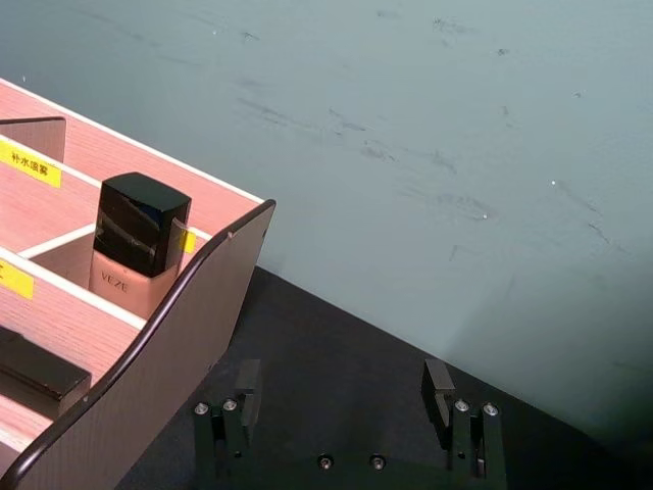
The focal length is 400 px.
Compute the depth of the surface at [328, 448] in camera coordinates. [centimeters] Around 28.2 centimeters.
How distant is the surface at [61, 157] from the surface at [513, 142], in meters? Roughly 0.365 meters.
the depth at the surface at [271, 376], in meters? It's roughly 0.321 meters from the lens.
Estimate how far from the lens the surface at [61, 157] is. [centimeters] It's roughly 29.4 centimeters from the lens.
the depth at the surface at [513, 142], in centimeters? I'd say 35.0 centimeters.
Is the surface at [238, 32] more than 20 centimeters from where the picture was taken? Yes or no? Yes.
